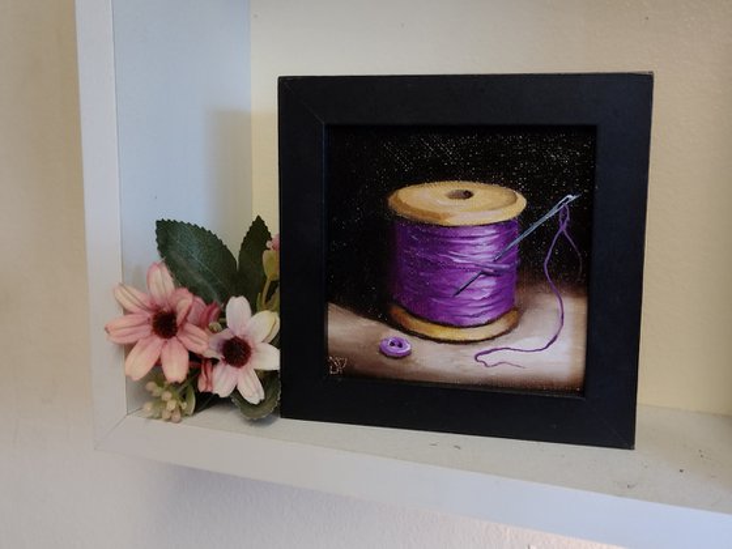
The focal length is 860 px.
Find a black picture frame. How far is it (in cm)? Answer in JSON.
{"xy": [605, 259], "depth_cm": 31.3}
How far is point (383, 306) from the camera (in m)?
0.339
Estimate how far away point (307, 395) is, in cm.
33.9
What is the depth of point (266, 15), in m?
0.407
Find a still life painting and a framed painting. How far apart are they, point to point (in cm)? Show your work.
Still life painting: pixel (459, 254), depth ≈ 32.6 cm
Framed painting: pixel (464, 251), depth ≈ 32.5 cm
Offset in the image plane ≈ 0.2 cm
Depth offset = 32.6 - 32.5 = 0.1 cm
Distance = sqrt(offset in the image plane^2 + depth offset^2) = sqrt(0.2^2 + 0.1^2) = 0.2 cm
